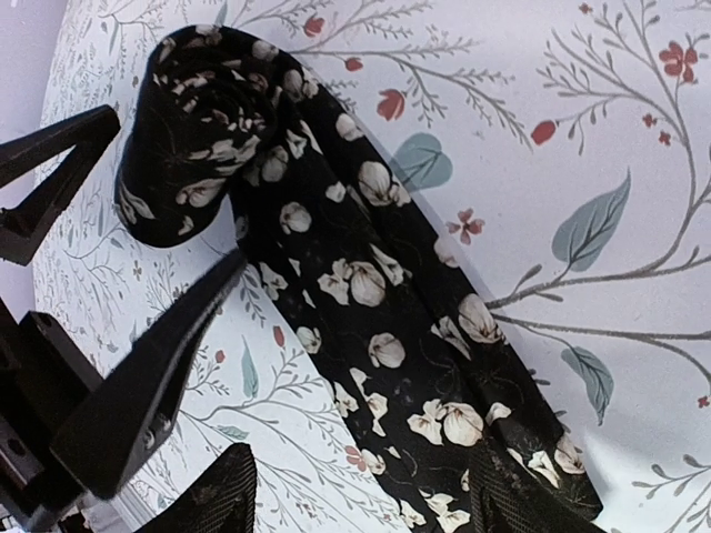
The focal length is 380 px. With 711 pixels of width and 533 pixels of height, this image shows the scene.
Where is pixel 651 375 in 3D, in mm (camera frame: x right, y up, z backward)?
(86, -33, -85)

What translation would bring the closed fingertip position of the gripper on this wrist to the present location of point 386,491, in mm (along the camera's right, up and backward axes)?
(10, -38, -39)

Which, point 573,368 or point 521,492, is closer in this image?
point 521,492

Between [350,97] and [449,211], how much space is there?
57mm

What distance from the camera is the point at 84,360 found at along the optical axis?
119 millimetres

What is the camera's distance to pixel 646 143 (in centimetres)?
8.1

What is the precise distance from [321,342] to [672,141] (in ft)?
0.445

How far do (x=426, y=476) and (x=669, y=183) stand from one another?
0.120 meters

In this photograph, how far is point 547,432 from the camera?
0.327 ft

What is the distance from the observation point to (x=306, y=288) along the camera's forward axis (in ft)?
0.444

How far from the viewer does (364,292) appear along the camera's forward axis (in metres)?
0.125

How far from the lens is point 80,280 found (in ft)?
1.044

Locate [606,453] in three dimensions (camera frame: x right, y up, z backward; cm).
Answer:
(7.9, -6.0, -9.2)

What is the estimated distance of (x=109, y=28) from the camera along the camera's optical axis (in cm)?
26.6

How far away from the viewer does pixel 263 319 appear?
166 millimetres

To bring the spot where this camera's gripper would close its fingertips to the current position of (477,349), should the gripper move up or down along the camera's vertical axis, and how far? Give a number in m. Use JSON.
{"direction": "up", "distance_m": 0.026}

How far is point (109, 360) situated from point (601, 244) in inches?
14.54

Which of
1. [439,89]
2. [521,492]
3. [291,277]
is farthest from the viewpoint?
[291,277]

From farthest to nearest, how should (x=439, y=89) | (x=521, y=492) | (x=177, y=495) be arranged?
(x=177, y=495), (x=439, y=89), (x=521, y=492)

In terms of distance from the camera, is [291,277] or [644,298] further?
[291,277]

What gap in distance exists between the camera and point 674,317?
0.081 metres

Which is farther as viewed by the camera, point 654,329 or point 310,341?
point 310,341

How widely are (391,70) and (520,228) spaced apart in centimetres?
7.0

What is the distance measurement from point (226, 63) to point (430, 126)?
3.31 inches

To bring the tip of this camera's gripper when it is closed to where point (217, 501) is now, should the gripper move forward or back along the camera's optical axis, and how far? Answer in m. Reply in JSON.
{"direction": "back", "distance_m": 0.028}

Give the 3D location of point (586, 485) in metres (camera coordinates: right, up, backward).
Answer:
(0.074, -0.072, -0.093)

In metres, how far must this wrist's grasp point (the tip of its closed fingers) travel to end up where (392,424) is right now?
0.030
